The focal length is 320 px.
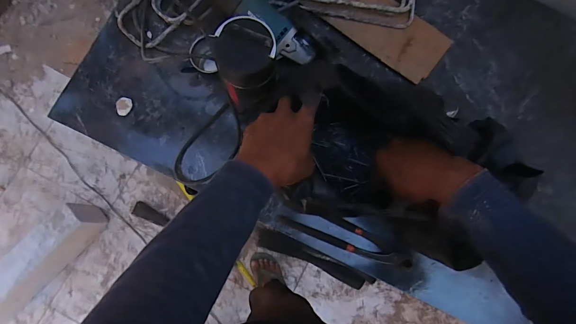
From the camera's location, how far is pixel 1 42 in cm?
138.7

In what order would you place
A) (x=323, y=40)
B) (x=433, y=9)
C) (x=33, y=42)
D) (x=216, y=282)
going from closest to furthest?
(x=216, y=282)
(x=323, y=40)
(x=433, y=9)
(x=33, y=42)

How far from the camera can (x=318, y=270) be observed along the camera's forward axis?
1.30 meters

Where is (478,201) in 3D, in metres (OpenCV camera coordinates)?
(0.184, 0.038, 0.310)

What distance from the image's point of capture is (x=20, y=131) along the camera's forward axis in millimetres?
1335

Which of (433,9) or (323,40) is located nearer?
(323,40)

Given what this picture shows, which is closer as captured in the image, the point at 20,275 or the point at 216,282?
the point at 216,282

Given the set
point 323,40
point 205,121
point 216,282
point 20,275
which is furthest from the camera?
point 20,275

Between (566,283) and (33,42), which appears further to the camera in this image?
(33,42)

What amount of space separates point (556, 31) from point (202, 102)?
71.9 centimetres

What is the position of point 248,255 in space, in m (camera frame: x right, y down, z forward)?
(-0.159, 0.374, 1.288)

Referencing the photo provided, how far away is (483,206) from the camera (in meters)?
0.31

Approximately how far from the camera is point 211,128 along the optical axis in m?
0.57

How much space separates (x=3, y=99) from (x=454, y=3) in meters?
1.67

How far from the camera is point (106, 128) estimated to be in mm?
553

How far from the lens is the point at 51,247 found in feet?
3.54

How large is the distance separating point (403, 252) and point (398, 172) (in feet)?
0.67

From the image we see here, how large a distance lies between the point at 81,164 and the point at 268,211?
3.720 feet

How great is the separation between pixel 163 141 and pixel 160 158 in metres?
0.03

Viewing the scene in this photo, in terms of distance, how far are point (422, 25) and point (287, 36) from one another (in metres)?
0.26

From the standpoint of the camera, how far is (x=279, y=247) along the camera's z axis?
1.31m

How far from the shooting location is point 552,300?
0.914 ft

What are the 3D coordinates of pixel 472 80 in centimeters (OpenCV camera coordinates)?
(34.7, -15.4, 60.3)
